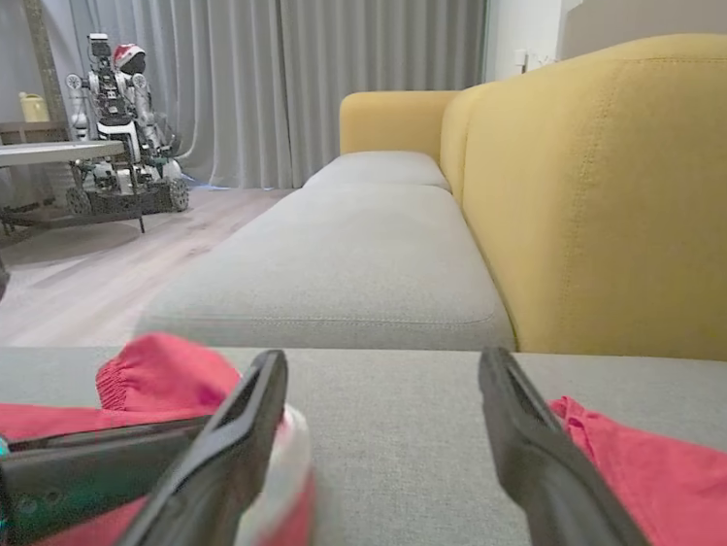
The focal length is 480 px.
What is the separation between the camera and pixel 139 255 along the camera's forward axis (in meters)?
2.19

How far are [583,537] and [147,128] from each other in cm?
329.7

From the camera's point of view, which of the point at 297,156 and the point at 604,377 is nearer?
the point at 604,377

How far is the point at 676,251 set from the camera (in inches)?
20.99

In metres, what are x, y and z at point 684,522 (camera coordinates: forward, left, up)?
(0.219, -0.159, -0.122)

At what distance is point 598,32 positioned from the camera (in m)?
1.37

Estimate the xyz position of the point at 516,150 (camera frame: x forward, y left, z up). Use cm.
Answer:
(78.1, -24.4, 19.4)

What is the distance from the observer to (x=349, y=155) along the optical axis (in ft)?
8.63

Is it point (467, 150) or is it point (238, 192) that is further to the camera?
point (238, 192)

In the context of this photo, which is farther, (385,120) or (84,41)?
(84,41)

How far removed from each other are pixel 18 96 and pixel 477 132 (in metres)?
2.86

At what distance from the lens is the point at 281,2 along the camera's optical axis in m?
3.54

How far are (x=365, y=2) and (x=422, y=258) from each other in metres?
3.24

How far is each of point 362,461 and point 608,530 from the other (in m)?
0.26

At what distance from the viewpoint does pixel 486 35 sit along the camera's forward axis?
130.42 inches

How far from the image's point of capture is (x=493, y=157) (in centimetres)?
101.5

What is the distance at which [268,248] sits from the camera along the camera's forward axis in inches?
34.33
